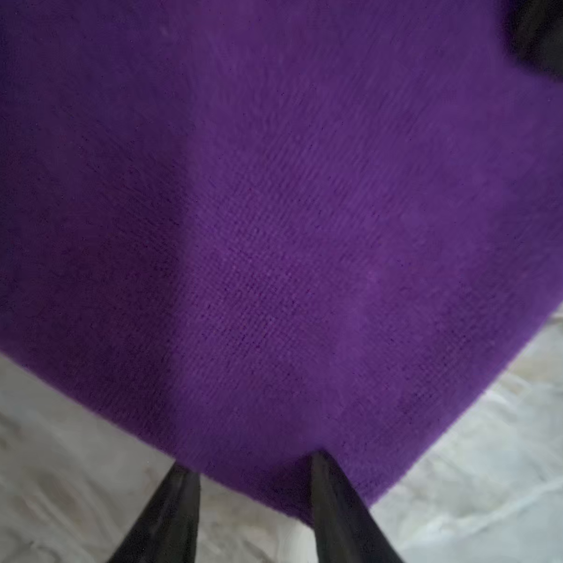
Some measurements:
Counting only the direction the gripper points, the purple cloth at [260, 214] is ahead of the jaw tips by 1.6 cm.
To line the gripper up with the purple cloth at [260, 214], it should move 0.1 cm right and 6.9 cm up.
